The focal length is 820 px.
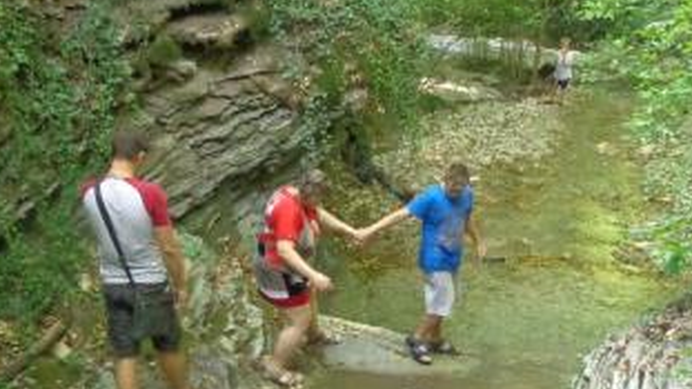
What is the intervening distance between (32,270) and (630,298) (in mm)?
7730

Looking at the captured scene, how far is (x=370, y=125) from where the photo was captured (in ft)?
40.4

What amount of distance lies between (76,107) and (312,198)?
1.97 meters

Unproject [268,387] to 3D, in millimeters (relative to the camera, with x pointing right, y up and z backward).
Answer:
(-627, -1564, -6529)

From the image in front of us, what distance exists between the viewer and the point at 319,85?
9393mm

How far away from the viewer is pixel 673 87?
5.25 meters

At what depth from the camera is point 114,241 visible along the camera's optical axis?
491 cm

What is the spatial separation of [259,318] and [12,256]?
239cm

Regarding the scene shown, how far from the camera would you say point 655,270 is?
1150 cm

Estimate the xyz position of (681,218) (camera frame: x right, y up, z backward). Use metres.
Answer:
(1.50, -0.11, -3.60)

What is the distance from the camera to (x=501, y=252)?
40.1ft

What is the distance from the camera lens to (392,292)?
1067 centimetres

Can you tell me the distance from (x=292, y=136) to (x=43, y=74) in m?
3.17

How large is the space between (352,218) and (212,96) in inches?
174

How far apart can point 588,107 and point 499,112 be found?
3354 mm

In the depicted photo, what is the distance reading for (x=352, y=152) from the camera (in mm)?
12855

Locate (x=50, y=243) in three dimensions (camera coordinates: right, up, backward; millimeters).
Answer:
(-2144, -359, -5978)

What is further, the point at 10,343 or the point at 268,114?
the point at 268,114

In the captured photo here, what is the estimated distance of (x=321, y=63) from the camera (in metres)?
9.48

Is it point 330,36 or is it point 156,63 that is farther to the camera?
point 330,36

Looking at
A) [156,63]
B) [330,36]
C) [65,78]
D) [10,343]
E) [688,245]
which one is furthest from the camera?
[330,36]

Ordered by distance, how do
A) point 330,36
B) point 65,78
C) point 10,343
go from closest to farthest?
point 10,343 → point 65,78 → point 330,36

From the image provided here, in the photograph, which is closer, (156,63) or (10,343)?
(10,343)
